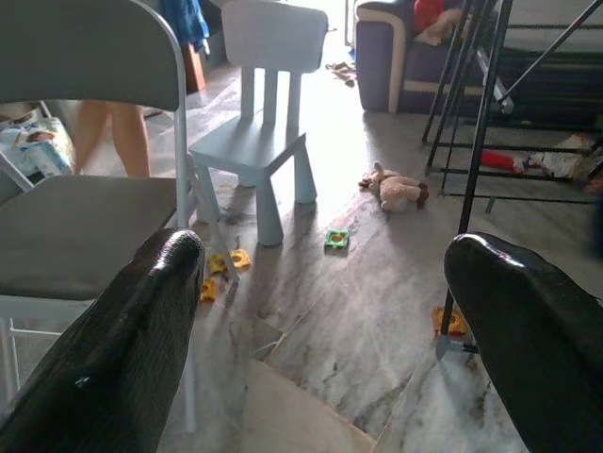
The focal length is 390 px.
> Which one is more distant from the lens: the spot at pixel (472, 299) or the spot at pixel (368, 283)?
the spot at pixel (368, 283)
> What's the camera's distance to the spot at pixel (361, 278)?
1071mm
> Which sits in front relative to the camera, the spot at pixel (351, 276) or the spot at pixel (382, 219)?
the spot at pixel (351, 276)
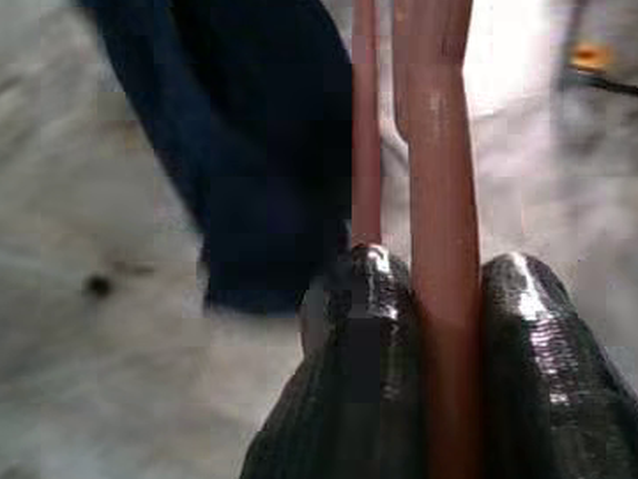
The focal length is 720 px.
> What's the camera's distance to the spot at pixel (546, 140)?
1131mm
